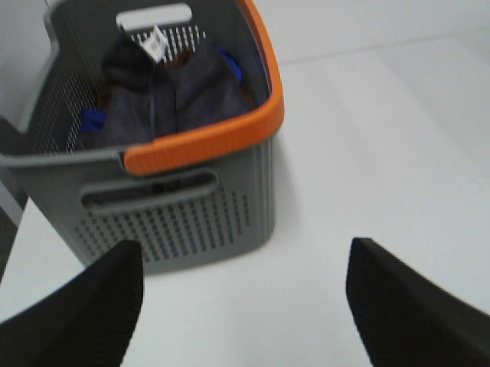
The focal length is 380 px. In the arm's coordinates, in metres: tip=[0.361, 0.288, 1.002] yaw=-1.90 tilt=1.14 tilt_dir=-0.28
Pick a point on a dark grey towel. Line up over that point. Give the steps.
Dark grey towel: pixel (164, 95)
Where the gripper would land: below the image
Offset right in the image ≈ -0.120 m
Offset up in the image ≈ 0.370 m
Image right, in the arm's axes = (cos(yaw), sin(yaw)) = (cos(-1.90), sin(-1.90)) = (-0.323, -0.946)
Image up, in the arm's axes = (-sin(yaw), cos(yaw)) = (0.946, -0.323)
Move = offset right × image right + offset up × image up = -0.120 × (-0.323, -0.946) + 0.370 × (0.946, -0.323) = (0.389, -0.006) m
New position = tip + move = (0.361, 0.288) + (0.389, -0.006) = (0.750, 0.282) m
Length of the move = √(0.389² + (-0.006)²) = 0.389 m
Lined up before moving (within 0.02 m)? 0.389 ≥ 0.02, so no
